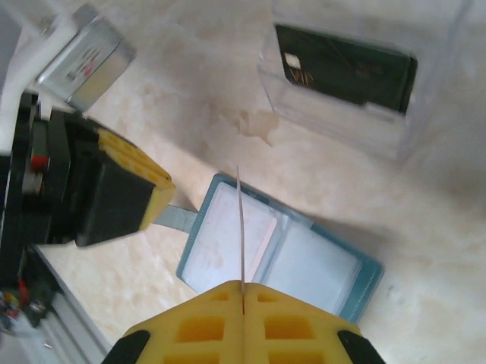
The physical length of the thin dark credit card at [353, 71] comes to roughly 3.3 in.
